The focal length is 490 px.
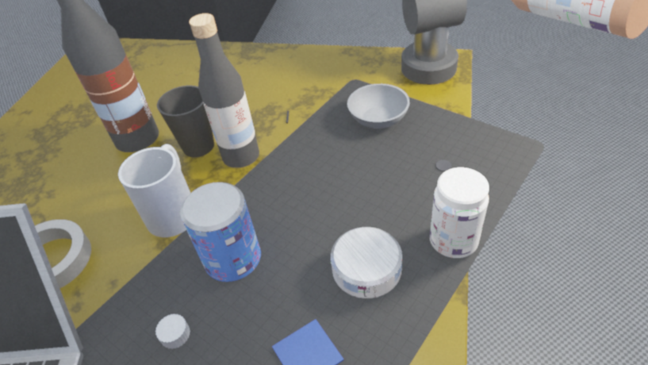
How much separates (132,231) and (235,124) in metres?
0.208

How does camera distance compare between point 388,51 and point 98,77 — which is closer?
point 98,77

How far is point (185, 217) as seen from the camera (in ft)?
1.796

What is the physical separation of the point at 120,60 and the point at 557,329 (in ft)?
3.956

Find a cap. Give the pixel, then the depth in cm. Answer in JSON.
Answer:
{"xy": [173, 331], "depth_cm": 55.5}

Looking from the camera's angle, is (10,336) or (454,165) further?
(454,165)

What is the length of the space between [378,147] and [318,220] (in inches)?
6.55

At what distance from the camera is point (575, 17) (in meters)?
0.457

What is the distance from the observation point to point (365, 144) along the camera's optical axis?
2.517 feet

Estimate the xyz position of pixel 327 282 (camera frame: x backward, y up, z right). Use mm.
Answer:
(-600, -123, 4)

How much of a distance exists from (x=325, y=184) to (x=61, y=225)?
37.1 centimetres

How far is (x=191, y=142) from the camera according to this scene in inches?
29.64

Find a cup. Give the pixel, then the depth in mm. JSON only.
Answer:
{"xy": [188, 124], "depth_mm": 723}

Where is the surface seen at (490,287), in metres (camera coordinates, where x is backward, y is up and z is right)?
(-1.380, -0.295, 0.468)

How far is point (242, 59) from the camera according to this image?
0.972 metres

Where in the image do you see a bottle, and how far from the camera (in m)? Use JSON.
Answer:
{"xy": [224, 97], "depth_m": 0.661}

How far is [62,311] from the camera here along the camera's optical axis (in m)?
0.529

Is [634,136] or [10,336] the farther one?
[634,136]

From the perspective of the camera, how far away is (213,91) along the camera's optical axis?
65.5 centimetres

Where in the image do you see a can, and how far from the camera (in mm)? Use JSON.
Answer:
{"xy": [221, 231], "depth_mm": 540}

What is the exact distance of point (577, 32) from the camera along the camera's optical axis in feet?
7.286
